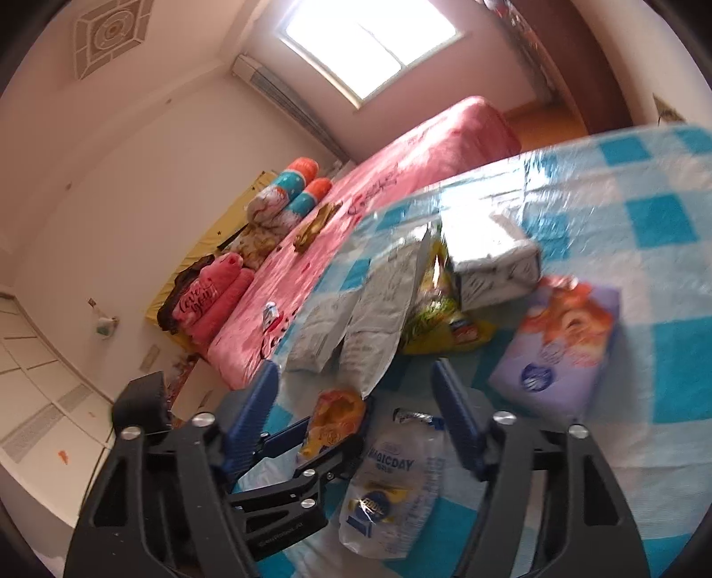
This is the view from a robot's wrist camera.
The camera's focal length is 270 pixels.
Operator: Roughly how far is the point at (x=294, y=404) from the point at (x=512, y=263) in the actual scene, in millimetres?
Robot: 245 millimetres
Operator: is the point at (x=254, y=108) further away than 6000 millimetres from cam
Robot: no
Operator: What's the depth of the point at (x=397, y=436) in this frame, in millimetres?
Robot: 141 millimetres
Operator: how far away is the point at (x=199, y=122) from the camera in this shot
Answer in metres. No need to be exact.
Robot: 2.15 metres
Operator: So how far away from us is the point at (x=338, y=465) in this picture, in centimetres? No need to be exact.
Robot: 14 centimetres
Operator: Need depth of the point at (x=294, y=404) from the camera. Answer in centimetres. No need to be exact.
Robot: 27 centimetres
